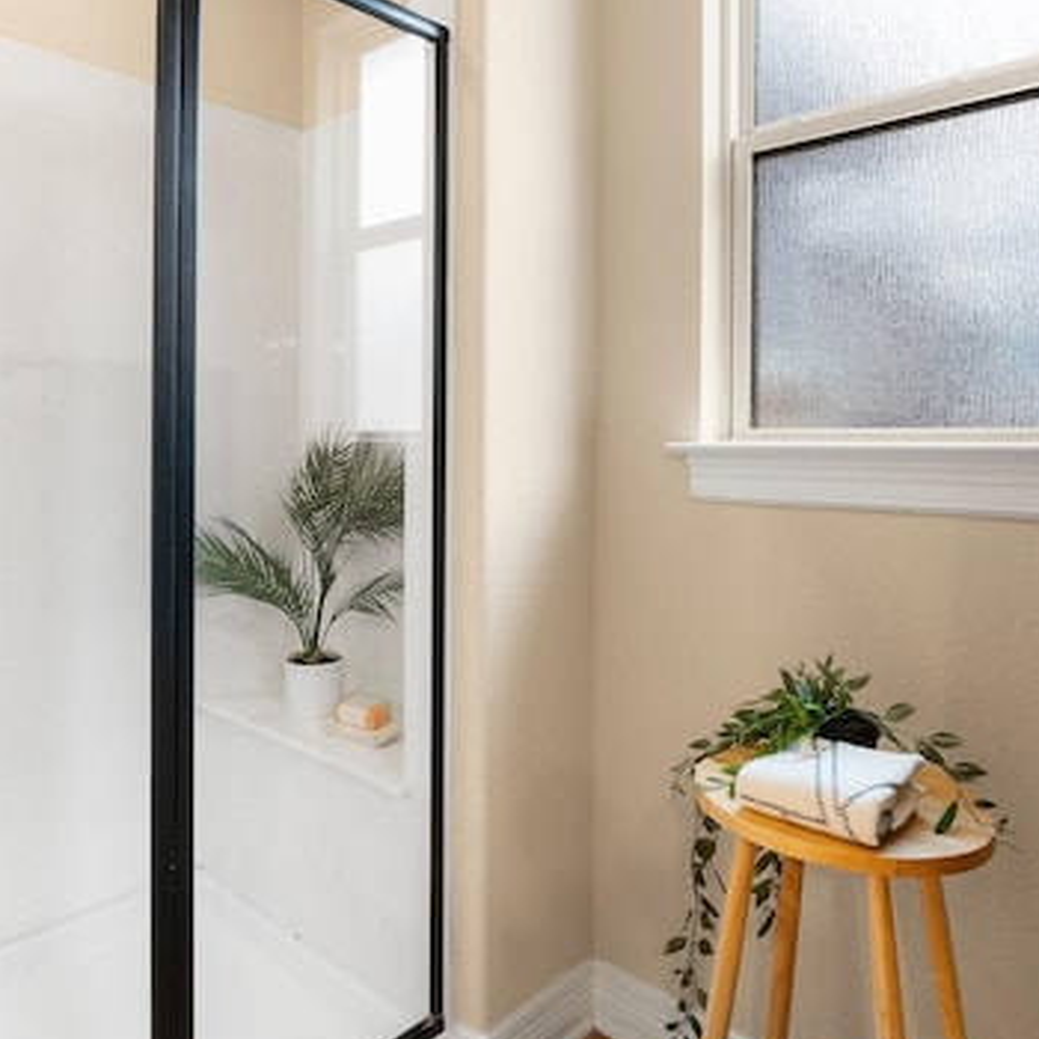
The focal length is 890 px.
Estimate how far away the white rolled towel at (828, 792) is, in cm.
100.6
